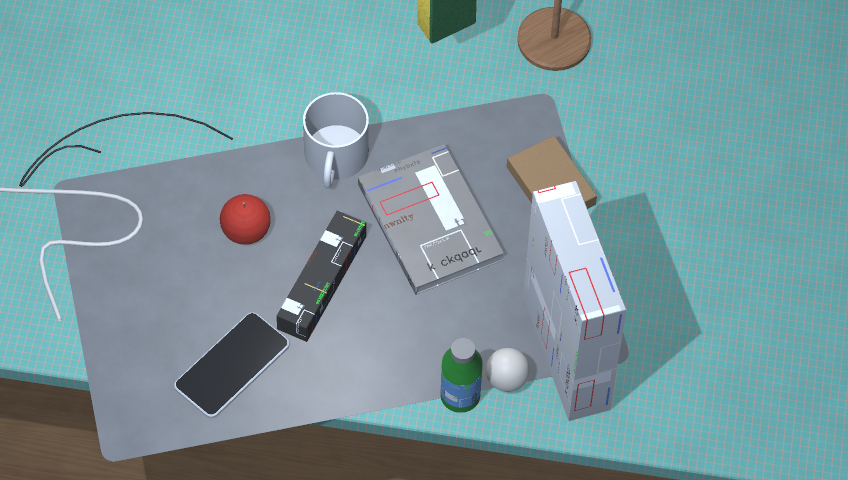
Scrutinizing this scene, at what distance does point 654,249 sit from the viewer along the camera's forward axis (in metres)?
3.657

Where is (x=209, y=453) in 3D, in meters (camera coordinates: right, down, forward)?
(-0.327, 0.326, 4.181)

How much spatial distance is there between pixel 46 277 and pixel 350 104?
46.8 cm

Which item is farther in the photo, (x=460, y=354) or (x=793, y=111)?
(x=793, y=111)

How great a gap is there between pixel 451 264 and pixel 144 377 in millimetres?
430

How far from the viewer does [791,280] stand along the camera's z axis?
11.931ft

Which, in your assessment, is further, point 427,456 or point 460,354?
point 427,456

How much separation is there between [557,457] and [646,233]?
349 mm

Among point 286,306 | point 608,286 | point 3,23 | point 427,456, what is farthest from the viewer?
point 427,456

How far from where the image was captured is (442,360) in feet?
11.373

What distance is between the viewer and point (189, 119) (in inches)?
147.53

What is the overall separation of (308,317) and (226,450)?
2.249 feet

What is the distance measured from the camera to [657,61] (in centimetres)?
381.1

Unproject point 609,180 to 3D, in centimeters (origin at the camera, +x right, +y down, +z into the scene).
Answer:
(25.1, -8.1, 371.1)

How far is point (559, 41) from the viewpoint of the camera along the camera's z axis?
380.8 centimetres

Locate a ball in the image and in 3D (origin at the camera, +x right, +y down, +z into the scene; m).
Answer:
[507, 369], at (0.107, 0.166, 3.502)

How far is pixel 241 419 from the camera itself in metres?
3.520

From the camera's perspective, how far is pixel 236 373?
11.628 ft
